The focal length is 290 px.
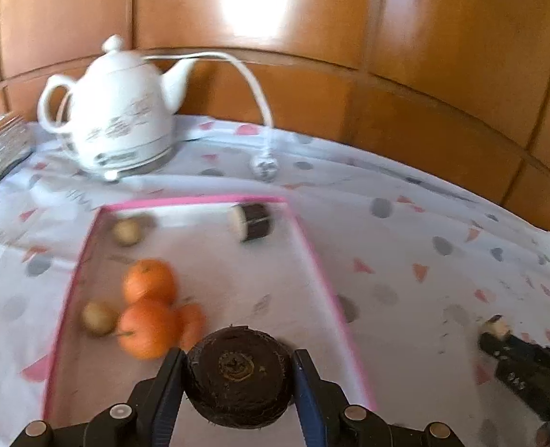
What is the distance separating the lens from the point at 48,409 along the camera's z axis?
99mm

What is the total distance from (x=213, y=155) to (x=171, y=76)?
0.14 m

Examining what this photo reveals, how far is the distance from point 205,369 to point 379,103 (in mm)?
480

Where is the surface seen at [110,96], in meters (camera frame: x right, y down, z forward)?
(-0.189, -0.165, 0.294)

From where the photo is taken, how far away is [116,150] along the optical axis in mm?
326

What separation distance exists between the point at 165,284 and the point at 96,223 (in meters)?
0.10

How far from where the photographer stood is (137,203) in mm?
259

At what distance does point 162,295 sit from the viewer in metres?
0.18

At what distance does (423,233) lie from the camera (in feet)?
1.17

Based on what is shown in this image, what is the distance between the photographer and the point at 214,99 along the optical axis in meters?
0.46

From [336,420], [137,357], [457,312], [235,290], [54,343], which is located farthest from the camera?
[457,312]

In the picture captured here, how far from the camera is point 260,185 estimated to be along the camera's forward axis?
33.1 centimetres

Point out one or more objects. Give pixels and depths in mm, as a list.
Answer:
- white ceramic teapot (117, 110): 301 mm
- pink-rimmed flat tray (303, 241): 247 mm
- wooden panel wall (430, 65): 384 mm

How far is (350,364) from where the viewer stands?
162 mm

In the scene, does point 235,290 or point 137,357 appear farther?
point 235,290

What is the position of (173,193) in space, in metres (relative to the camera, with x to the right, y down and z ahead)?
(-0.113, -0.036, 0.318)

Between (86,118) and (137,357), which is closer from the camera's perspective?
(137,357)

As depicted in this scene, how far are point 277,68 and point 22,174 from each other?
446mm
